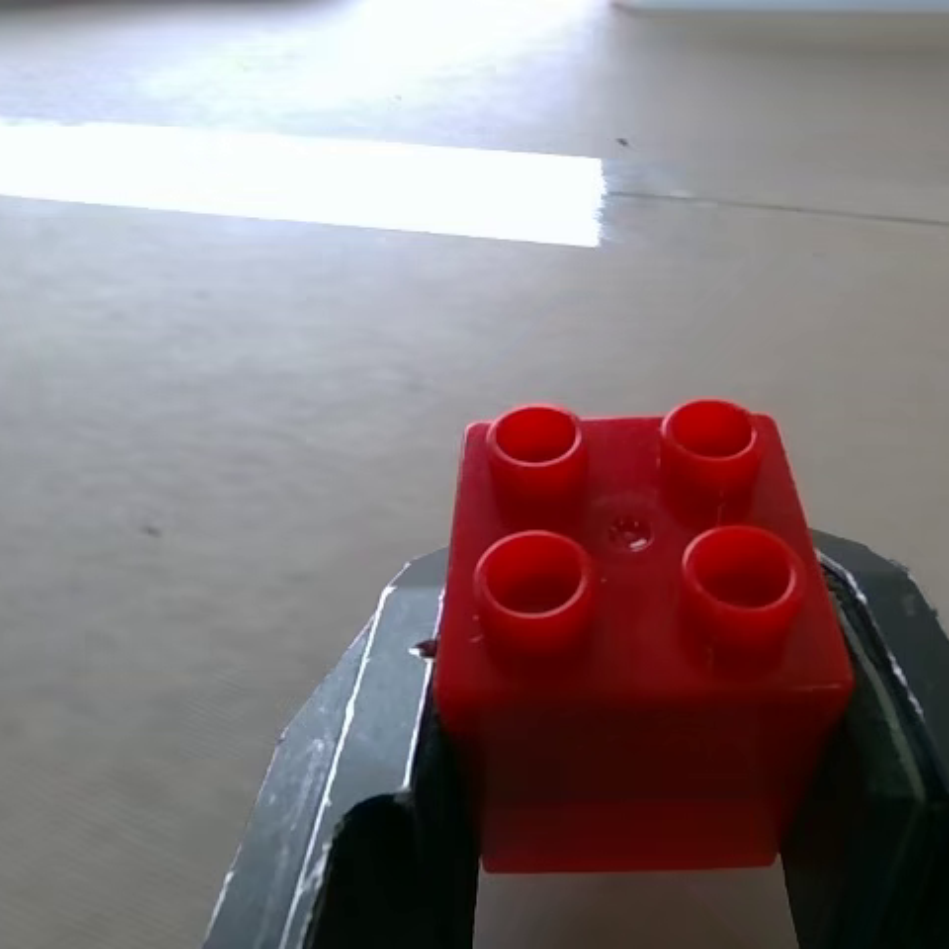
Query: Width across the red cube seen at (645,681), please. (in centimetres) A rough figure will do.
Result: roughly 3 cm
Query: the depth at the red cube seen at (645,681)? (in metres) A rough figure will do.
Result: Its depth is about 0.06 m.
